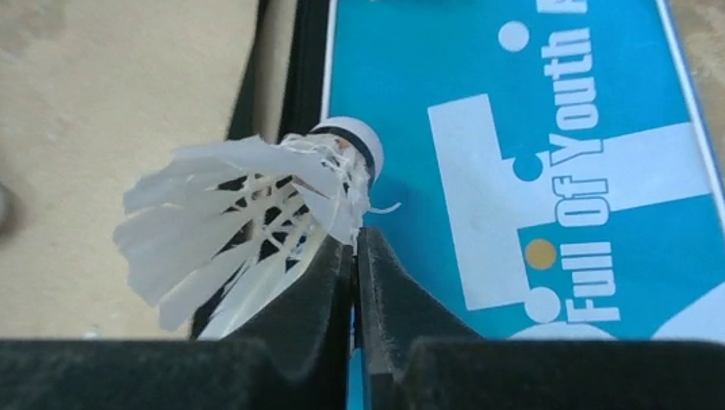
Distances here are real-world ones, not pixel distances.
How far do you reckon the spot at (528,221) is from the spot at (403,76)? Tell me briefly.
Approximately 7.6 cm.
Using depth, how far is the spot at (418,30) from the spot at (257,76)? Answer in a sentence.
I get 7.4 cm.
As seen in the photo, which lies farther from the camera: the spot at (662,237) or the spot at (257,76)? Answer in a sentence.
The spot at (257,76), it's more distant.
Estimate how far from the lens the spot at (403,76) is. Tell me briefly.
About 24.0 cm.
